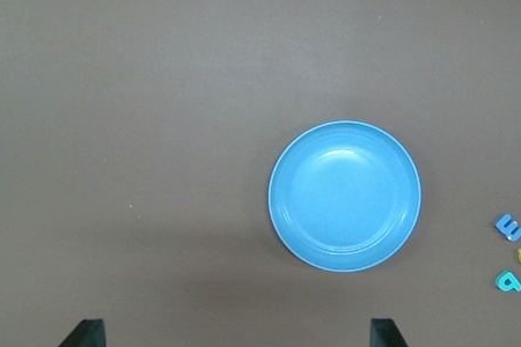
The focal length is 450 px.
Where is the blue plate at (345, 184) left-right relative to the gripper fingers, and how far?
Right 11.3 cm.

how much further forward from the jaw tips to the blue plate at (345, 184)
43.3 cm.

